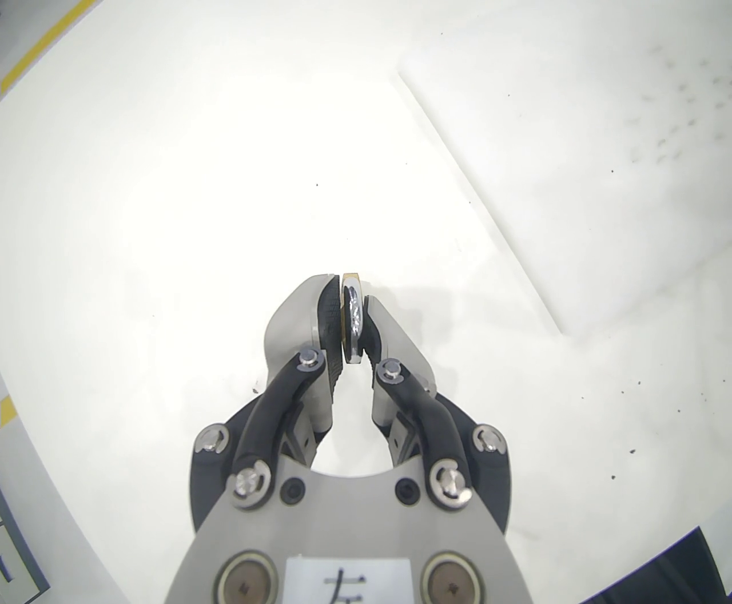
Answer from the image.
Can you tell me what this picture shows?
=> A grey and black two-fingered robot gripper holds a small, thin, shiny object with gold and silver tones above a white surface, with a pale flat sheet or board to the upper right.
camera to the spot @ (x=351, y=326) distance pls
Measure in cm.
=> 9.7
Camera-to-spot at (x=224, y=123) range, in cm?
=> 18.0
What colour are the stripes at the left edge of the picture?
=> Yellow
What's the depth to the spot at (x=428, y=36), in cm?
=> 16.5
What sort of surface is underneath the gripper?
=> A plain white surface with dark specks
